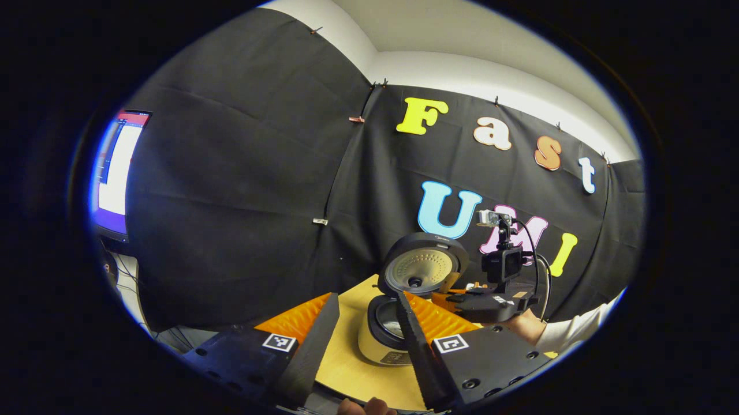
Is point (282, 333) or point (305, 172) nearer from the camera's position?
point (282, 333)

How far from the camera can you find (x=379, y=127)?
106.2 centimetres

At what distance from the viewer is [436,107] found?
0.93 metres

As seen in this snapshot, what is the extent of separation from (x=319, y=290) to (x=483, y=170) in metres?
1.26

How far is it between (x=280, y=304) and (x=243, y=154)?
3.021 ft

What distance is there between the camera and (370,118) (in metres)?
1.08

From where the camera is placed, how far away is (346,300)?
24.85 inches

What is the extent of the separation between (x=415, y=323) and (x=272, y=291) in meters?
0.99

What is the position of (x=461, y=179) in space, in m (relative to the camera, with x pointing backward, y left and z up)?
(-0.895, -0.482, 0.194)

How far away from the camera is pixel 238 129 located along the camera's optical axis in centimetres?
47.2

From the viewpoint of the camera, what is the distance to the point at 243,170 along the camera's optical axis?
1.832ft

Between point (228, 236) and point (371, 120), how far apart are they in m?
1.10

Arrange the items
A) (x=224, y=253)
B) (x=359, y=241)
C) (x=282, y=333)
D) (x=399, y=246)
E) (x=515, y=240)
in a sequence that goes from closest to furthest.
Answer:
1. (x=282, y=333)
2. (x=399, y=246)
3. (x=224, y=253)
4. (x=515, y=240)
5. (x=359, y=241)

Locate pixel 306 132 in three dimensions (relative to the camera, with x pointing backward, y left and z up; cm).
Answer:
(-77.0, 31.2, 42.9)

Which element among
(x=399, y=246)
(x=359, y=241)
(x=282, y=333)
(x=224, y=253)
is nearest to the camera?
(x=282, y=333)

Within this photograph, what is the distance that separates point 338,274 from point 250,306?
23.58 inches

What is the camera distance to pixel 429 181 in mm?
959

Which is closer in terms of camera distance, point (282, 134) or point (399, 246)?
point (399, 246)

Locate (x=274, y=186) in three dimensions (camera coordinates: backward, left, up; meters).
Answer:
(-0.715, 0.420, 0.122)

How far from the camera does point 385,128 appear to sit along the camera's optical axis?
1055 mm

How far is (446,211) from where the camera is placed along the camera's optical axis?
918 millimetres

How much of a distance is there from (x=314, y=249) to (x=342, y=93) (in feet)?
3.53

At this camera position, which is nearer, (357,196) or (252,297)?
(252,297)
